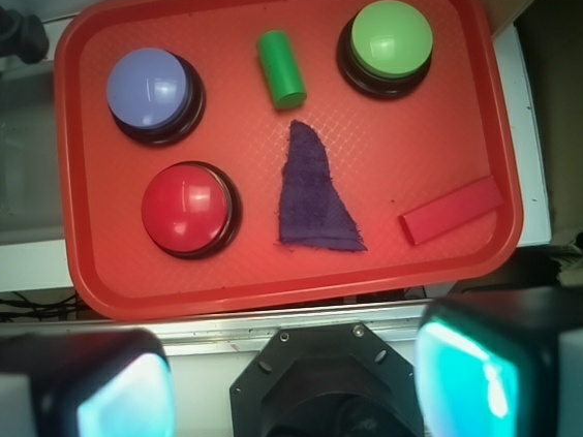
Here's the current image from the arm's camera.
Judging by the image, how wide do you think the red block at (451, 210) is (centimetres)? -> 3.0
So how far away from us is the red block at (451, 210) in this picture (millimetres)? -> 298
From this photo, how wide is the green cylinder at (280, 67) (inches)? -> 1.1
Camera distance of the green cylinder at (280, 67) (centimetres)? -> 28.3
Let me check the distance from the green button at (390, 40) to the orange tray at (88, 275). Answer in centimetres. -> 33.2
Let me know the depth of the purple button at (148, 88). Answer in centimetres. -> 28.0
